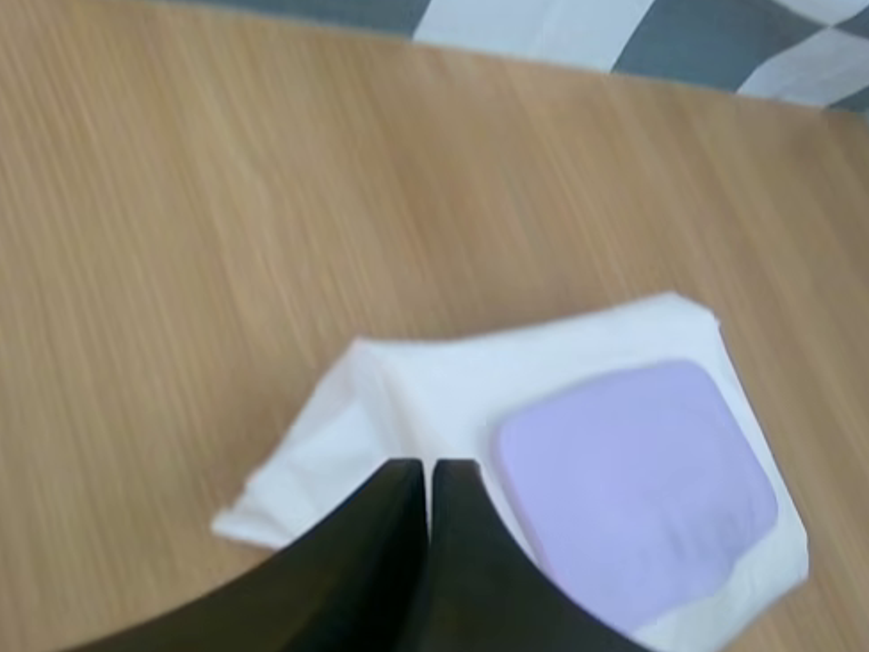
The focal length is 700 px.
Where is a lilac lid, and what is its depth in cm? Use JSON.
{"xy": [638, 483], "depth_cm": 20.8}
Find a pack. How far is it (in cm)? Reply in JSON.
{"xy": [399, 414], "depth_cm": 19.7}
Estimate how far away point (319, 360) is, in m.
0.257
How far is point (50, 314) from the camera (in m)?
0.214
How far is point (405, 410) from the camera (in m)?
0.198
